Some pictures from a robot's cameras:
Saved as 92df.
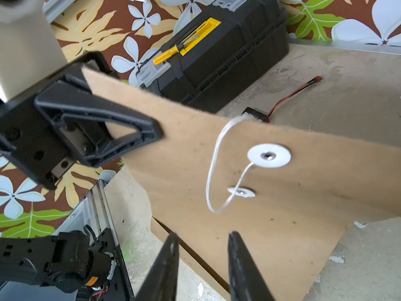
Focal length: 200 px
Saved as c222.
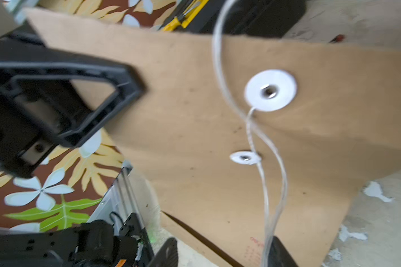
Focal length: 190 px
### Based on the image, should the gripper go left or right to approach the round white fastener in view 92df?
right

